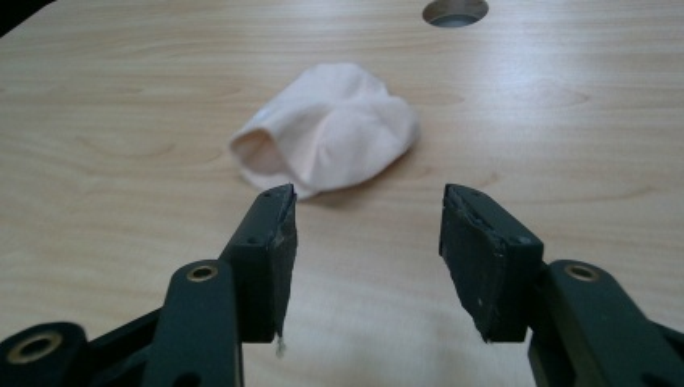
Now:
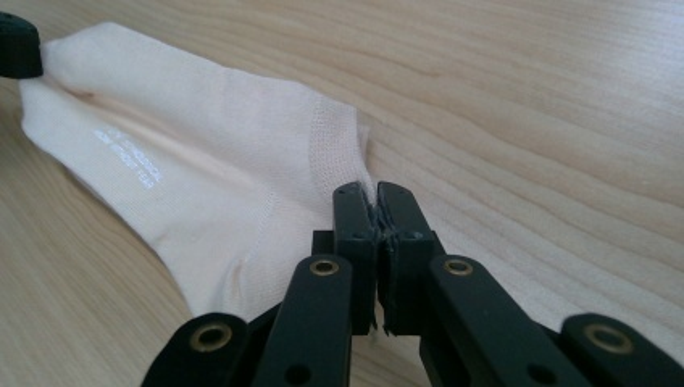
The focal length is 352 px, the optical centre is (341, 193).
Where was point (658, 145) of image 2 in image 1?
[398, 342]
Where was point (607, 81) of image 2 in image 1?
[354, 280]
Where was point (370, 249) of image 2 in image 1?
on the gripper
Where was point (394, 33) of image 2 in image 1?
[180, 264]
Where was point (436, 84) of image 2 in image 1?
hidden
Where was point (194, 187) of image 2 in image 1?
out of view
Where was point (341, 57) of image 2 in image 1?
[131, 304]
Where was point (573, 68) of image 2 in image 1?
[328, 271]
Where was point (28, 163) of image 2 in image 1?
out of view
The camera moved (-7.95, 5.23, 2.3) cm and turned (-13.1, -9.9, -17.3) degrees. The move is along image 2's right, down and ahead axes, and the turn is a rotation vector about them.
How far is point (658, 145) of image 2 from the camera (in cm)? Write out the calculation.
In image 1: (398, 342)
Lens distortion: small
Without the rotation = (398, 342) rotated by (13.1, 9.9, 17.3) degrees = (421, 277)
Shift in x = 421 − 658 = -237 px
Pixels from centre = 421 − 341 = 80 px
Depth = (focal length × move right − pixels from centre × move ahead) ÷ shift = (352 × (-7.95) − 80 × 2.3) ÷ (-237) = (-2798.4 − 184) ÷ (-237) = -2982.4 ÷ (-237) = 12.6 cm
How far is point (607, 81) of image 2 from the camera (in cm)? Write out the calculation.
In image 1: (354, 280)
Lens distortion: small
Without the rotation = (354, 280) rotated by (13.1, 9.9, 17.3) degrees = (400, 209)
Shift in x = 400 − 607 = -207 px
Pixels from centre = 400 − 341 = 59 px
Depth = (focal length × move right − pixels from centre × move ahead) ÷ shift = (352 × (-7.95) − 59 × 2.3) ÷ (-207) = (-2798.4 − 135.7) ÷ (-207) = -2934.1 ÷ (-207) = 14.2 cm
